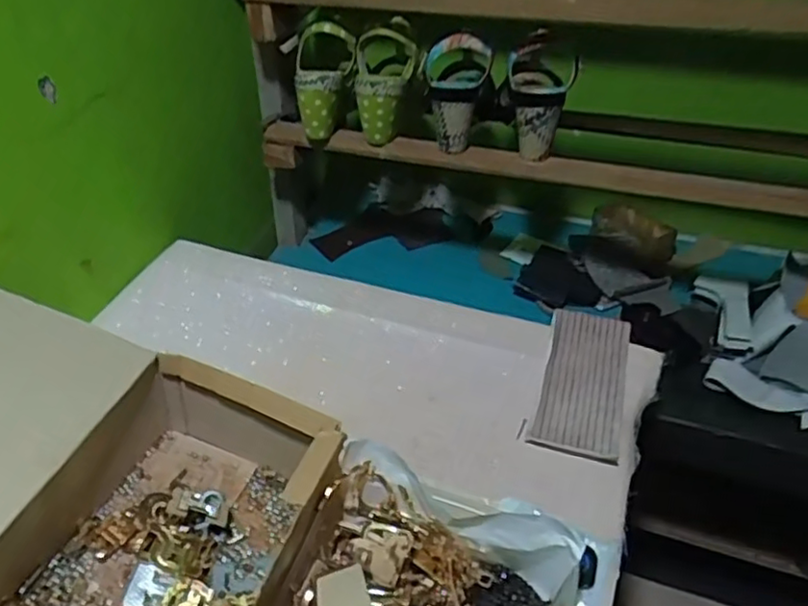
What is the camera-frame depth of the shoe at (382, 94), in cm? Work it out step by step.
Edges: (392, 29), (369, 145)
True size across the line of sight ≈ 15.3 cm
Size in the image = √((392 - 369)² + (145 - 29)²) = 118 px
Focal length ≈ 670 px
Depth = focal length × true size / size in the image = 670 × 15.3 / 118 = 86.9 cm
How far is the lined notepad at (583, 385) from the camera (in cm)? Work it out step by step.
Edges: (602, 316), (569, 453)
True size across the line of sight ≈ 14.4 cm
Size in the image = √((602 - 569)² + (453 - 316)²) = 141 px
Depth = focal length × true size / size in the image = 670 × 14.4 / 141 = 68.4 cm
